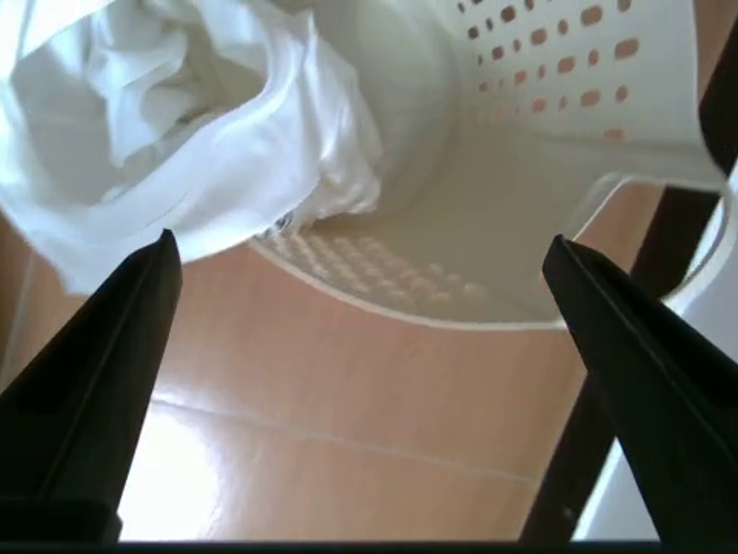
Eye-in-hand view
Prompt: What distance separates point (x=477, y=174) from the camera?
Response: 0.56 m

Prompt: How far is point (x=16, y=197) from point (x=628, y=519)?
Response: 0.80 m

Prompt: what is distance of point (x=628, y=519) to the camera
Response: 0.71 m

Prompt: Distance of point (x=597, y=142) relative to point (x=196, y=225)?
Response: 0.35 m

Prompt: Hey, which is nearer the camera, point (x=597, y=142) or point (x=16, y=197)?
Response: point (x=16, y=197)

